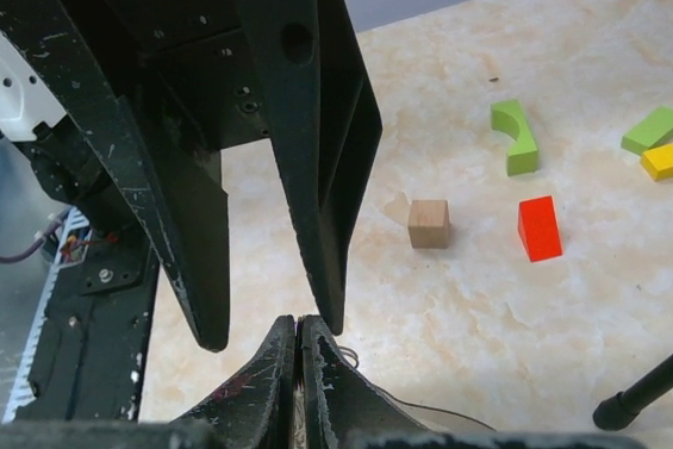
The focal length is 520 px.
- Taking the curved green block at (517,135) as the fixed target, in which direction, right or left, must the flat green block at (654,129) travel within the frame?
A: right
B: left
- B
- which way does the flat green block at (654,129) move in the image to get to the red block at (538,229), up or down?
A: down
B: up
- A
- The wooden cube at (428,223) stays put; if you carried the red block at (538,229) there, would you move it right or left across the image?
A: right
B: left
- B
- Does the red block at (538,229) measure less than 2.9 inches in width?
A: Yes
B: No
- A
- In the image, does the wooden cube at (428,223) appear up or down from the curved green block at (517,135)?
A: down
B: up
- A
